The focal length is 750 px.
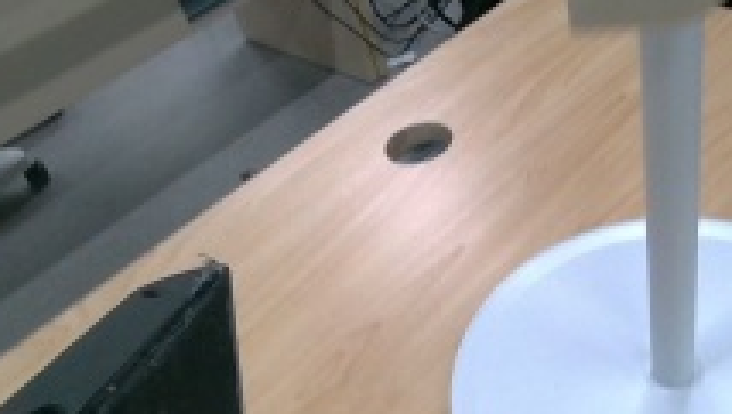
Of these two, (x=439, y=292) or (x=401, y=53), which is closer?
(x=439, y=292)

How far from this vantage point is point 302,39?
200.2 cm

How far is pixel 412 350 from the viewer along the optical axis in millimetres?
391

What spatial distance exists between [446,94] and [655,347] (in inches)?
12.20

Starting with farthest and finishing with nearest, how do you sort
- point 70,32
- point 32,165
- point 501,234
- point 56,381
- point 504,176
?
point 32,165 > point 70,32 > point 504,176 > point 501,234 > point 56,381

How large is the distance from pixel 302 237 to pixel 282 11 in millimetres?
1603

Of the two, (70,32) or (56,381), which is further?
(70,32)

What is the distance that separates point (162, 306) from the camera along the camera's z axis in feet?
0.283

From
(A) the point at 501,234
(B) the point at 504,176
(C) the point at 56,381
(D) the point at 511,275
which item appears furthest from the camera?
(B) the point at 504,176

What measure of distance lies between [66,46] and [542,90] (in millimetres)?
1104

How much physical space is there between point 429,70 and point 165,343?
0.550 m

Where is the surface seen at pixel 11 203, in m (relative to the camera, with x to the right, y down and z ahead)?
(-0.835, -0.003, 1.888)

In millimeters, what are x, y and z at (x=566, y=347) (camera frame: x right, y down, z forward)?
(98, 68, 350)

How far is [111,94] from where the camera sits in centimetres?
220.2

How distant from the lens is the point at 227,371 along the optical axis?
94 millimetres

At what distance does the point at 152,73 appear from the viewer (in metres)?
2.235

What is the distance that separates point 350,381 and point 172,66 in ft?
6.476

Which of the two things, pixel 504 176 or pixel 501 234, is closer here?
pixel 501 234

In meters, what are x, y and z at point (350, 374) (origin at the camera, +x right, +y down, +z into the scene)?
(-0.007, 0.089, 0.392)

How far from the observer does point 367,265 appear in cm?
45.3

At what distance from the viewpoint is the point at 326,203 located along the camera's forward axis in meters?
0.511

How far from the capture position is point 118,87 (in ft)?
7.267
